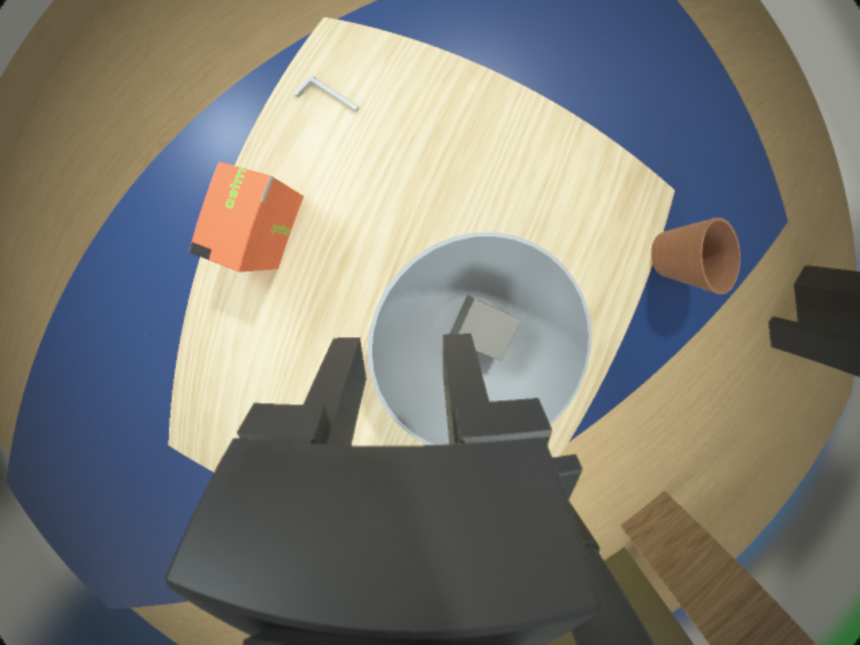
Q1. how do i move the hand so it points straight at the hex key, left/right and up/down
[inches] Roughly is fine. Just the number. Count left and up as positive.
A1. (3, 6)

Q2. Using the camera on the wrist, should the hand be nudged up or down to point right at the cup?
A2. up

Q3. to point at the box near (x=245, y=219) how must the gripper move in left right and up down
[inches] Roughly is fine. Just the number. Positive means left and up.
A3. (4, 2)

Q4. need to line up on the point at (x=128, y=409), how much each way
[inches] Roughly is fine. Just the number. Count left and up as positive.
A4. (15, -6)

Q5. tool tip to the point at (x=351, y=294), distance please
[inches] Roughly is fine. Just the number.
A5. 7

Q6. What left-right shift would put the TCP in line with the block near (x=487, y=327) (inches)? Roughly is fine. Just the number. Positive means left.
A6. -2

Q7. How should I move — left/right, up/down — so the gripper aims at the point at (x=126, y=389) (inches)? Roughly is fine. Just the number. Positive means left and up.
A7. (14, -5)

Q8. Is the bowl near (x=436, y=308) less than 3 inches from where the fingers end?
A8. no

